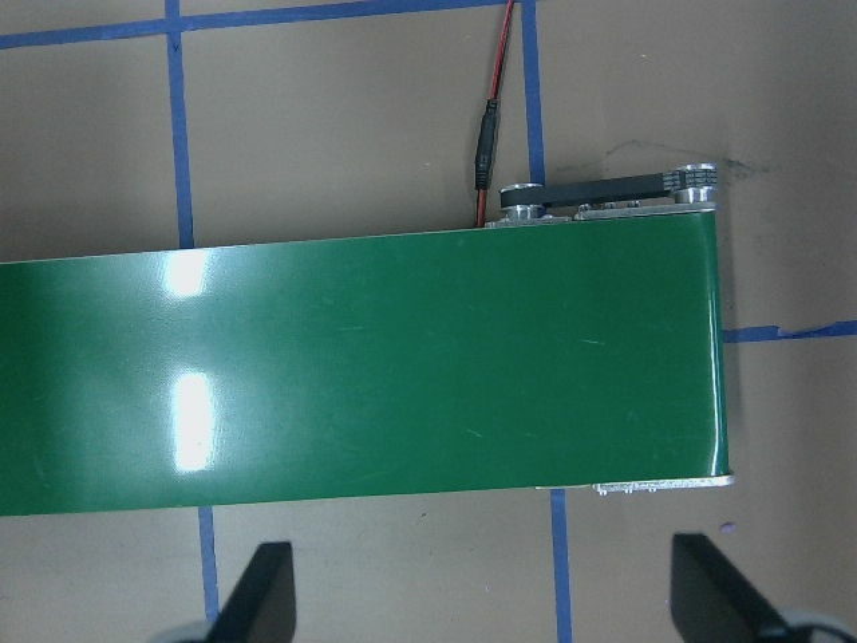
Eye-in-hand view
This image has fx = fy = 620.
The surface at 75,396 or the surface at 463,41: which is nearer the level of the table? surface at 463,41
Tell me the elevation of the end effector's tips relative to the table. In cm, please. 26.2
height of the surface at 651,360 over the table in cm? 6.6
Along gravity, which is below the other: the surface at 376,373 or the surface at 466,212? surface at 466,212
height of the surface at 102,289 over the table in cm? 6.7
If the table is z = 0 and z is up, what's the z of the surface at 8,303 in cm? 6.8
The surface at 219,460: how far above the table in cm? 6.7
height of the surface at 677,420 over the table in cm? 6.7
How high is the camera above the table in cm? 42.0
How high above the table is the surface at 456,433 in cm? 6.7
